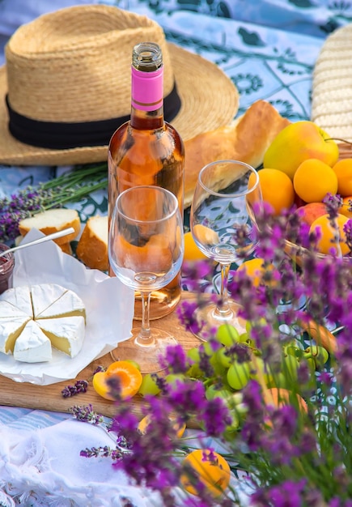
| farthest of the bread loaf located at (232, 143) and the wine glass located at (146, 262) | The bread loaf |
| the peach located at (300, 147) distance from the bread loaf located at (232, 143) | 4 inches |
| width across the wine glass located at (146, 262) | 3 inches |
